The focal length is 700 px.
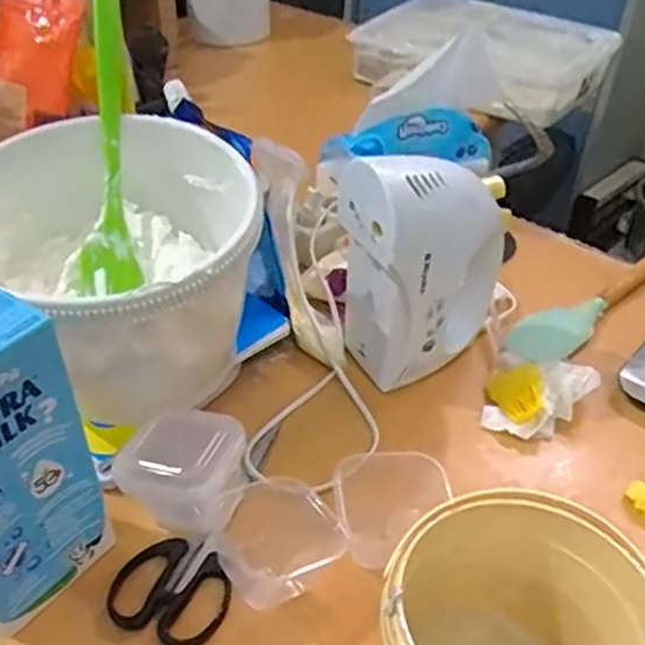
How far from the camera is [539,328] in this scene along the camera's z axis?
0.680 meters

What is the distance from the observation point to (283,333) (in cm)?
62.4

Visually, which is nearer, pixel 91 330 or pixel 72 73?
pixel 91 330

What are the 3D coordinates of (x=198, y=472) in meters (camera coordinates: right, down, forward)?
(-0.080, 0.097, 0.442)

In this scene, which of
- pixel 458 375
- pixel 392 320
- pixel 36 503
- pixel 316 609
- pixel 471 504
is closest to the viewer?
pixel 471 504

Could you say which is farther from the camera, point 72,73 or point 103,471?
point 72,73

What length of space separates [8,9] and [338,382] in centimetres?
39.8

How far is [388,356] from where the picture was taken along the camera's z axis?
0.581 meters

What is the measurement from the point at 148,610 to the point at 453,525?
0.688 ft

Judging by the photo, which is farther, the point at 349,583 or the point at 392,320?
the point at 392,320

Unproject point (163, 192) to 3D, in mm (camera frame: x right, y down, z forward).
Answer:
(-123, -98, 559)

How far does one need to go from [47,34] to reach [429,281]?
0.365 m

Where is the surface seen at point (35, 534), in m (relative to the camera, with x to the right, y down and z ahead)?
(-0.172, 0.127, 0.403)

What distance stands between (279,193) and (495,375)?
26.5cm

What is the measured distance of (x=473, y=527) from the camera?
0.363 meters

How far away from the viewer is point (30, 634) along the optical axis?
420 millimetres

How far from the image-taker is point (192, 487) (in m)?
0.442

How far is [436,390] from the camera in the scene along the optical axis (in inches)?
24.20

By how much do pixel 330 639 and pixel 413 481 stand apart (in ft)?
0.398

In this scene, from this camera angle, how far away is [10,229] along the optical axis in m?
0.536

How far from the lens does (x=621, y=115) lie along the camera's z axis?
2.346m

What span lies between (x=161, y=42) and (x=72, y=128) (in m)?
0.637

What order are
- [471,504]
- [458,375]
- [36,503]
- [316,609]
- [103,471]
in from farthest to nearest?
[458,375]
[103,471]
[316,609]
[36,503]
[471,504]
